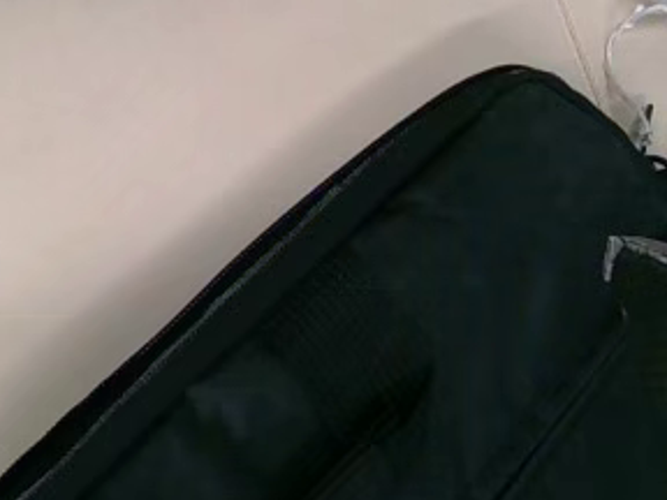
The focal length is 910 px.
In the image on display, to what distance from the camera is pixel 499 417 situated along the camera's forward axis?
0.255m

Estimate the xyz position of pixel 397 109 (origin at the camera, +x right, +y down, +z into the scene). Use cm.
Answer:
(2.0, -4.6, 29.5)

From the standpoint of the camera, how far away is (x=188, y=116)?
0.261 meters

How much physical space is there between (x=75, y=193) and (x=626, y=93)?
208 millimetres

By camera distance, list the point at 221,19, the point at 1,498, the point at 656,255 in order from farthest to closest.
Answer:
the point at 221,19
the point at 1,498
the point at 656,255

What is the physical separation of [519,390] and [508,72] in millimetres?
97

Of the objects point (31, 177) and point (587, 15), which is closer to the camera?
point (31, 177)

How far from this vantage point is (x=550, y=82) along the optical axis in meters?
0.291

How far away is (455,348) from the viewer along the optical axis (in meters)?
0.253

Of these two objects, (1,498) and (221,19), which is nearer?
(1,498)

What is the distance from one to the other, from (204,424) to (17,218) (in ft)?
0.246

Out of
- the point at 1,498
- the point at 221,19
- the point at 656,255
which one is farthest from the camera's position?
the point at 221,19

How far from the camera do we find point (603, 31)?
0.340 m

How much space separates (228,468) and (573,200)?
0.134 meters

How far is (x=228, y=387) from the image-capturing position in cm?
22.3

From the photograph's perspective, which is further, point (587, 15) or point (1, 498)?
point (587, 15)

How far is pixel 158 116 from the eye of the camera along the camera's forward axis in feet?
0.842

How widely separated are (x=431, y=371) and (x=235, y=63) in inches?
4.19

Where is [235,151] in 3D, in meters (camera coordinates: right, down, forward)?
(-0.030, -0.029, 0.267)

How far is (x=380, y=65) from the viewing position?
0.965 ft

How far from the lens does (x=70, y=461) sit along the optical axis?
0.204m

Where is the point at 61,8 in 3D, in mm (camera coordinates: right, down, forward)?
(-77, -68, 245)
